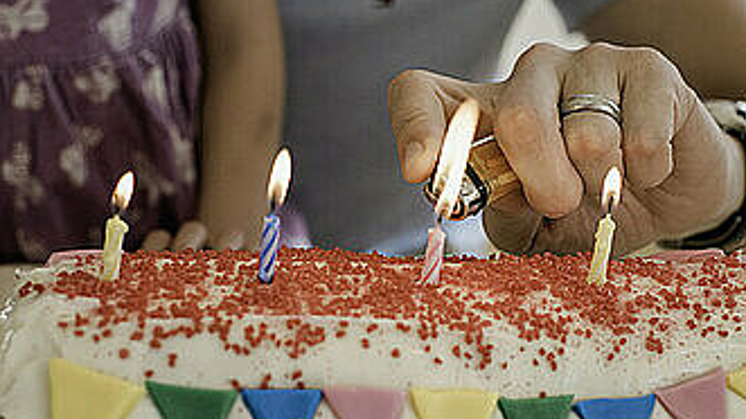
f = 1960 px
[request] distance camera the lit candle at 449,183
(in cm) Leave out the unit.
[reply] 67.5
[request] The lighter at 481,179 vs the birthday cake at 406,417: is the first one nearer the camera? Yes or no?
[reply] no
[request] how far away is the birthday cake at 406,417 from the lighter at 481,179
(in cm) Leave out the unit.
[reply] 13.1
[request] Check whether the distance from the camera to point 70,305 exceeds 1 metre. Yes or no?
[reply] no
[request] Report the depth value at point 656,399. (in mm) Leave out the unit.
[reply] 654
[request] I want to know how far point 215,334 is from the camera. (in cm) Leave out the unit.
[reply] 64.2
